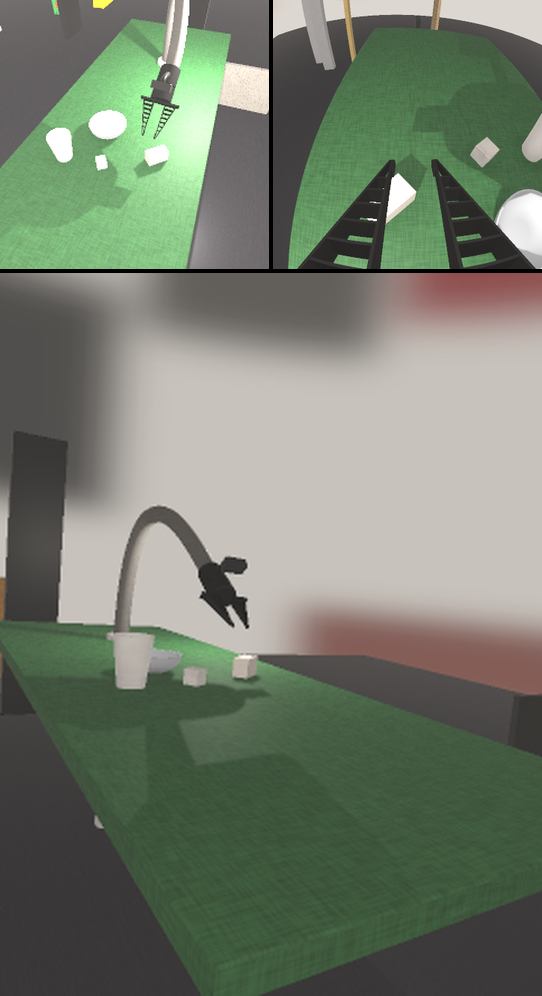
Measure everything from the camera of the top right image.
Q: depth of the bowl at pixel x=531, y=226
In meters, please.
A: About 0.194 m.
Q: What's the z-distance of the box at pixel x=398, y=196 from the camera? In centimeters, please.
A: About 19.7 cm.
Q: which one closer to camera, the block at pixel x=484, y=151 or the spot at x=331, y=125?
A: It's the block at pixel x=484, y=151.
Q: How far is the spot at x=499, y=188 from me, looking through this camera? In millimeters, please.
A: The depth is 247 mm.
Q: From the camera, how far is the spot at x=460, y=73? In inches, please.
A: Roughly 18.3 in.
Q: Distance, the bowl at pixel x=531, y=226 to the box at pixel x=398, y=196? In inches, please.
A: That's roughly 9.5 in.
